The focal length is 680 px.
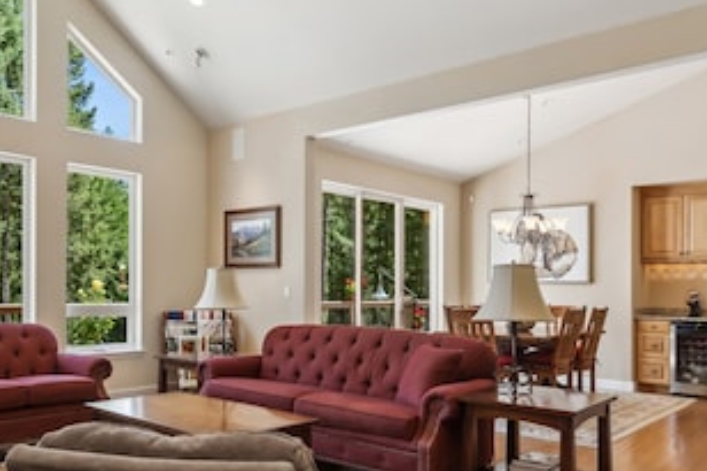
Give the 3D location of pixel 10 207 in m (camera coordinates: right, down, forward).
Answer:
(-3.15, -0.26, 5.80)

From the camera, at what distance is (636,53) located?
501 centimetres

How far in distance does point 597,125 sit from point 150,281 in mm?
5808

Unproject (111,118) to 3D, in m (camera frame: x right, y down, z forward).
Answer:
(-2.52, -1.21, 6.78)

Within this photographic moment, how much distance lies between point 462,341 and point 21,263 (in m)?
4.03

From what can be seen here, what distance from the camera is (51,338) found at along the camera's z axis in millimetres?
5079

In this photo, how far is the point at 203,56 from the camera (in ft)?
21.8

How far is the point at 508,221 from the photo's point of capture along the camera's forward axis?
9.80m

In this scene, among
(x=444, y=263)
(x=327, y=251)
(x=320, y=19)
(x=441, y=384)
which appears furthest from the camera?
(x=444, y=263)

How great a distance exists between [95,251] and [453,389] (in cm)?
415

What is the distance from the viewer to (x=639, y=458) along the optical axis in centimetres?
510

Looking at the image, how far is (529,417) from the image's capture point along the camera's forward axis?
3589mm

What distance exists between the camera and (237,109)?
716cm

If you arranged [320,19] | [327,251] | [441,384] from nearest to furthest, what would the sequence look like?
[441,384] < [320,19] < [327,251]

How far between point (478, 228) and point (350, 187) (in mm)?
2597

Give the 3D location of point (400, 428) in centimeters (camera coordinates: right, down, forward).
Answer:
(24, 108, 380)

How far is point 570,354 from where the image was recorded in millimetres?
6802

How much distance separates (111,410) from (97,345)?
3.08m

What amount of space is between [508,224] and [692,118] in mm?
2432

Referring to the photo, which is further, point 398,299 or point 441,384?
point 398,299

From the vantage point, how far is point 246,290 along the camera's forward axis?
23.3 ft

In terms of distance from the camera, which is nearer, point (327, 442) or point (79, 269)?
point (327, 442)

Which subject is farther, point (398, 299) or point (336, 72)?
point (398, 299)
